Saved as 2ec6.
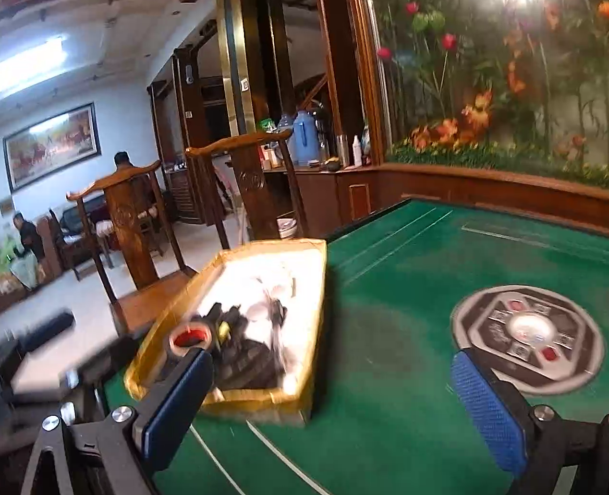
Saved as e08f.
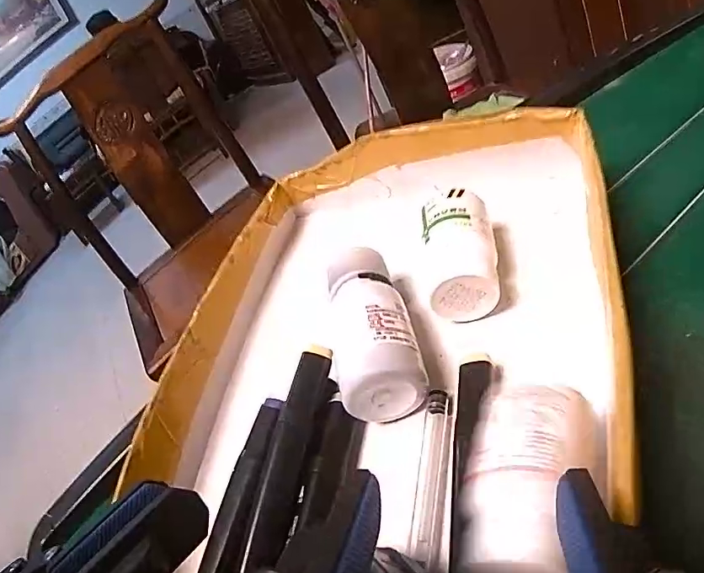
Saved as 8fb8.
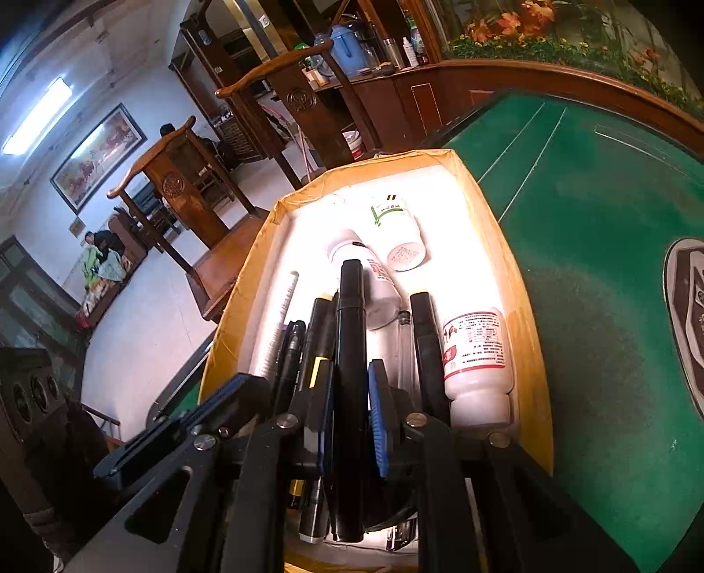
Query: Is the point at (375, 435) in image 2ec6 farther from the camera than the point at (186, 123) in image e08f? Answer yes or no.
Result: No
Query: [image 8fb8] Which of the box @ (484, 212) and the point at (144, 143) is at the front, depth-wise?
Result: box @ (484, 212)
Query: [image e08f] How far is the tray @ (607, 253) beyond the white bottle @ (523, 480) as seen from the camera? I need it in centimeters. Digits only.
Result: 3.1
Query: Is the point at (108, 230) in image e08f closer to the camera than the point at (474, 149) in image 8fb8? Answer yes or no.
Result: No
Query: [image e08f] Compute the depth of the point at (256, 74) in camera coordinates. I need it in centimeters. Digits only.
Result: 391.0
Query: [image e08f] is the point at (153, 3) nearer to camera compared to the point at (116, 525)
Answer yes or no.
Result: No
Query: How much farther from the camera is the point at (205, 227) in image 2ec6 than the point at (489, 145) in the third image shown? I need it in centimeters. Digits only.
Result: 355.1
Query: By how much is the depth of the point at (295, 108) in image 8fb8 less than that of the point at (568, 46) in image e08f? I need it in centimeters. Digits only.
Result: 50.6
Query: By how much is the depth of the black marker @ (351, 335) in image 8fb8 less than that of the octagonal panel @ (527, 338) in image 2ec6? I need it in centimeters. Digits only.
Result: 10.9
